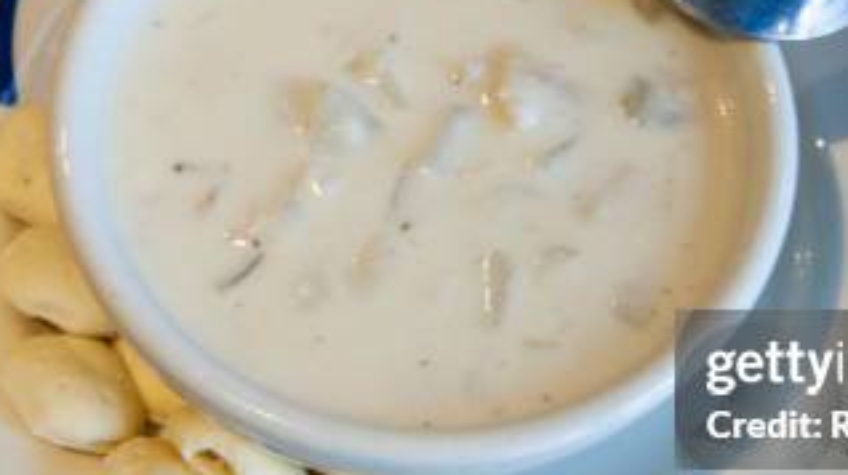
> How far back from the lens is the rim of bowl?
358 millimeters
